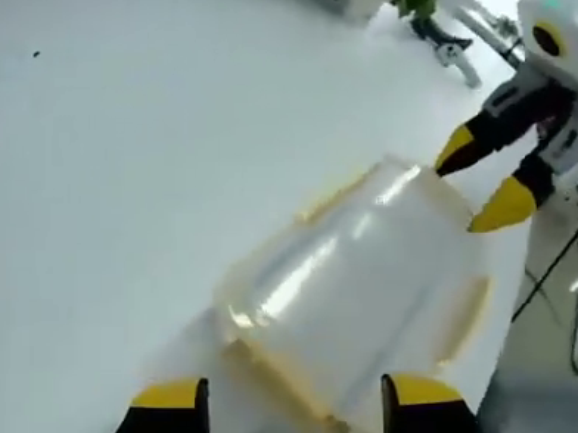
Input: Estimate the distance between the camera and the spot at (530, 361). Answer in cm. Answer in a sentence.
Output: From the viewpoint of this photo, the spot at (530, 361) is 130 centimetres away.
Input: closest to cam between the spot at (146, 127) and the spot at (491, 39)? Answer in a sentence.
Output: When the spot at (146, 127) and the spot at (491, 39) are compared by distance to the camera, the closer is the spot at (146, 127).
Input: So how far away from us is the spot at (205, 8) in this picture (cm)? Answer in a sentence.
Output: The distance from the camera to the spot at (205, 8) is 39 centimetres.
